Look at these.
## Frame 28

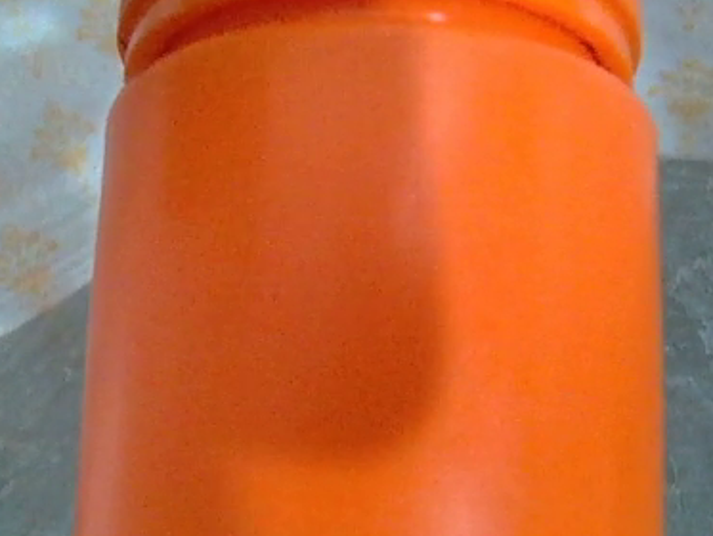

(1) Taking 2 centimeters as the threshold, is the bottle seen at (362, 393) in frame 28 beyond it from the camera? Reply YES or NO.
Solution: YES
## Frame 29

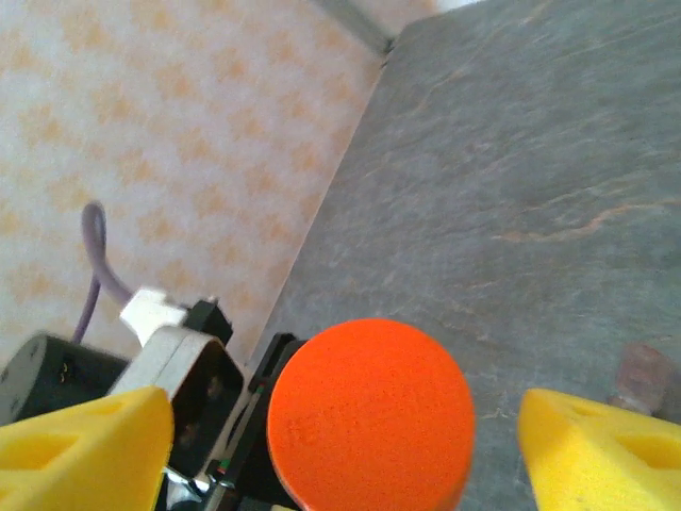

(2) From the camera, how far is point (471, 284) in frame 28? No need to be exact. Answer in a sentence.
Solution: The depth at point (471, 284) in frame 28 is 5 centimeters.
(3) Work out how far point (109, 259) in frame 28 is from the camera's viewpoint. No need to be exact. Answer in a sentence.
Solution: From the lens, point (109, 259) in frame 28 is about 6 centimeters away.
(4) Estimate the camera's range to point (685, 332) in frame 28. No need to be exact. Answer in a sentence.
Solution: As far as I can tell, point (685, 332) in frame 28 is 37 centimeters from the camera.
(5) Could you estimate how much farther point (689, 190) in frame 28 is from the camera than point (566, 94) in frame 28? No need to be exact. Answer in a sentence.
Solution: The depth of point (689, 190) in frame 28 exceeds that of point (566, 94) in frame 28 by 45 centimeters.
